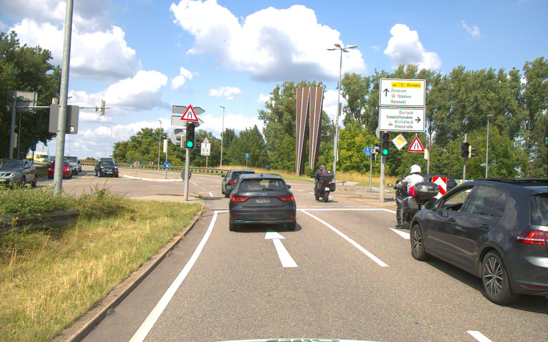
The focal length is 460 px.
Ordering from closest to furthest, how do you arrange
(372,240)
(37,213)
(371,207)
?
(37,213) < (372,240) < (371,207)

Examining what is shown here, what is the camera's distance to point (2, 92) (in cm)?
3492

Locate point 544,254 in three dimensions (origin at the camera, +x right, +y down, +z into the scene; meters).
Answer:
(2.88, 0.90, 4.99)

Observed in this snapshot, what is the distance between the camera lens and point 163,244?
28.8 feet

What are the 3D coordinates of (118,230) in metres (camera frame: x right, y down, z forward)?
(-3.41, 1.28, 9.83)

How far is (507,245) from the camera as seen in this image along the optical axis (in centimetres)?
532

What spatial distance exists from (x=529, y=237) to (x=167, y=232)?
7.14 metres

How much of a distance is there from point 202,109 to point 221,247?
1325 centimetres

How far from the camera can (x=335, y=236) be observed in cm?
1062

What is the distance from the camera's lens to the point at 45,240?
24.4 ft

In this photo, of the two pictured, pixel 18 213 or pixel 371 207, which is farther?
pixel 371 207

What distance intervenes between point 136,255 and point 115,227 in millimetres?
2888

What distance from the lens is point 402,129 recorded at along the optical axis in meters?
22.6

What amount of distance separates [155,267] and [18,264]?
76.8 inches

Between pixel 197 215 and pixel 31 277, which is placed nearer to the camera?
pixel 31 277

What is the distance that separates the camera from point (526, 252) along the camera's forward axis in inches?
201

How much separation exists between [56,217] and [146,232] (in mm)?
1752

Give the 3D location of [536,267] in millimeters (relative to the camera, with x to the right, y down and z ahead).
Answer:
(2796, 1028, 4998)

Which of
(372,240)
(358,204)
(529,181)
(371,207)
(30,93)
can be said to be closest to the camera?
(529,181)

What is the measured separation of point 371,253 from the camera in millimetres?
8544

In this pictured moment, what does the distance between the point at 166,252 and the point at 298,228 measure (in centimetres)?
426

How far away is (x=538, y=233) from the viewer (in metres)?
5.09
